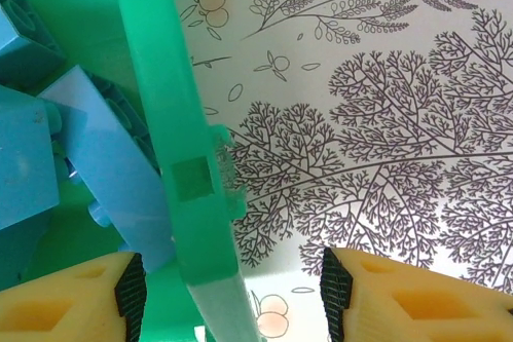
The horizontal and vertical correction to target the light blue lego at pixel (103, 152) is 0.04 metres to the left and 0.01 metres up.
The approach depth from the fingertips to the light blue lego at pixel (103, 152) is about 0.03 metres.
